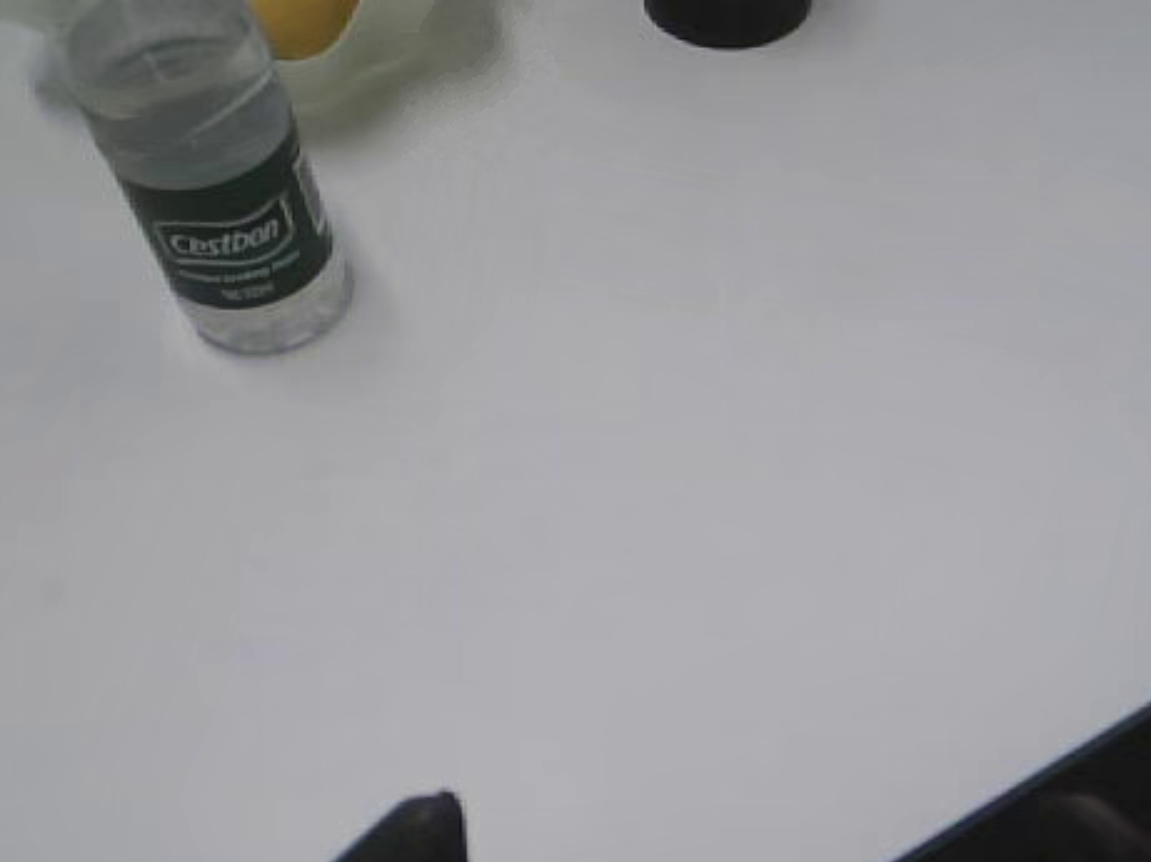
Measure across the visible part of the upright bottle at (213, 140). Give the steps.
Actual size ≈ 5.7 cm
Opposite edges: (122, 195), (285, 98)
Apparent size = √((285 − 122)² + (195 − 98)²) = 190 px
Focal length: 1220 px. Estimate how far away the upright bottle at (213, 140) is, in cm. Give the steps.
Depth = focal length × actual size ÷ apparent size = 1220 × 5.7 ÷ 190 = 36.6 cm
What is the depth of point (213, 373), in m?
0.42
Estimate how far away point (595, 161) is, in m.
0.47
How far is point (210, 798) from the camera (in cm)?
33.3
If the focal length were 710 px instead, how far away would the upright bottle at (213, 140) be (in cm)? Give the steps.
Depth = focal length × actual size ÷ apparent size = 710 × 5.7 ÷ 190 = 21.3 cm
